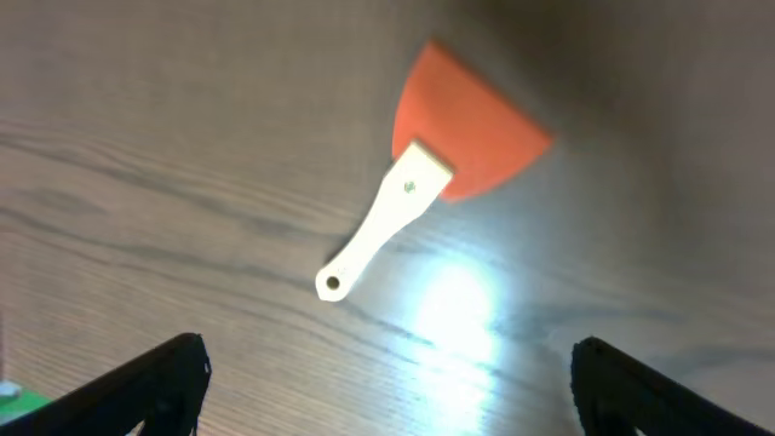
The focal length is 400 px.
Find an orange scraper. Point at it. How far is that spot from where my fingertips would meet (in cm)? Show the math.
Where the fingertips would meet: at (386, 357), depth ≈ 9.5 cm
Orange scraper: at (469, 141), depth ≈ 24.5 cm
Forward = object depth − fingertip depth = 24.5 − 9.5 = 15.0 cm
Right of the fingertips ≈ 5.0 cm
Down from the fingertips ≈ -8.2 cm
Distance = √(forward² + right² + down²) = √(15.0² + 5.0² + (-8.2)²) = 17.8 cm
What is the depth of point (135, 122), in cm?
32.1
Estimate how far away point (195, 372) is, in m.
0.090
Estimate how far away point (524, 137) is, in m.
0.239
